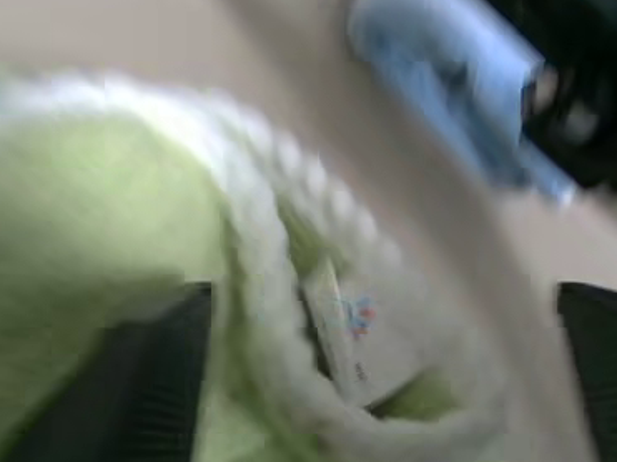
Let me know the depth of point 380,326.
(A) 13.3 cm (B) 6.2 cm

A

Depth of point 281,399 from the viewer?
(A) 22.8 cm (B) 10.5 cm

B

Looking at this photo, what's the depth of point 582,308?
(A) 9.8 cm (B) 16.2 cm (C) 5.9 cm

A

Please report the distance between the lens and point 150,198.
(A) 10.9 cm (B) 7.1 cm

A

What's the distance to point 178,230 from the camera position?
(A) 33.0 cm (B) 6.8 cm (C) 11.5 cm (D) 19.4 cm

C

